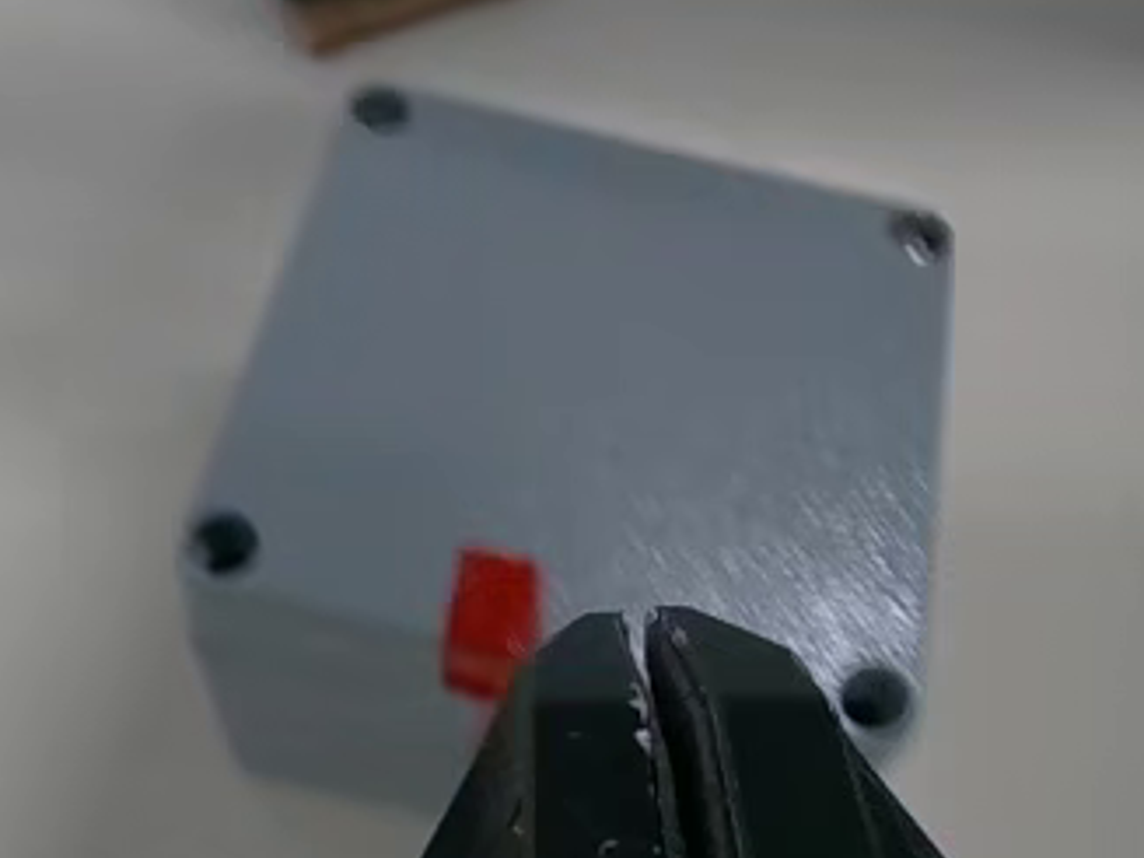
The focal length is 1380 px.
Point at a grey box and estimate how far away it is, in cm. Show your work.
Location: (627, 369)
Edge pixels: (231, 410), (928, 563)
Size in pixels = sqrt((928 - 231)^2 + (563 - 410)^2) = 714 px
Physical size ≈ 7.3 cm
Distance = focal length * physical size / size in pixels = 1380 * 7.3 / 714 = 14.1 cm
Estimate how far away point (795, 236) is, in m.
0.16
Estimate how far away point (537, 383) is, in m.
0.14
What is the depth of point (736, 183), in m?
0.16
